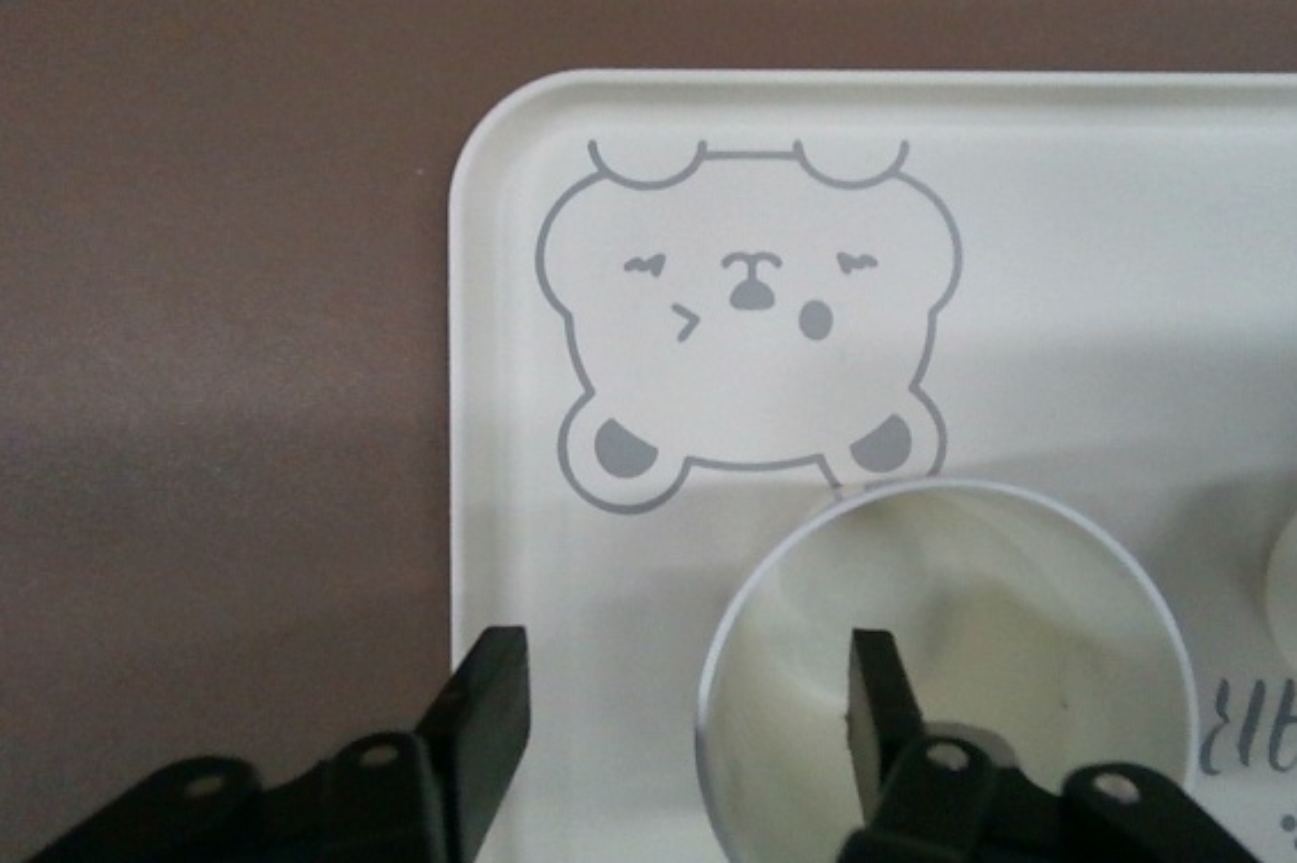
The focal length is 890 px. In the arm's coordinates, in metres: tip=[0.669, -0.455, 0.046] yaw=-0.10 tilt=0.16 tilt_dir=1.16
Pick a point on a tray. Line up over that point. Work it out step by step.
Tray: at (469, 400)
Spot straight below the gripper: (686, 702)
Offset right in the image ~ -0.051 m
Offset up in the image ~ 0.057 m
Image right, in the arm's axes = (cos(yaw), sin(yaw)) = (cos(-0.10), sin(-0.10)) = (0.995, -0.100)
Image up, in the arm's axes = (-sin(yaw), cos(yaw)) = (0.100, 0.995)
Move = offset right * image right + offset up * image up = -0.051 * (0.995, -0.100) + 0.057 * (0.100, 0.995) = (-0.045, 0.062) m
Goal = tip + move = (0.669, -0.455) + (-0.045, 0.062) = (0.624, -0.393) m
Distance to move = sqrt((-0.045)**2 + 0.062**2) = 0.077 m
Already lined up (within 0.02 m)? 0.077 >= 0.02, so no
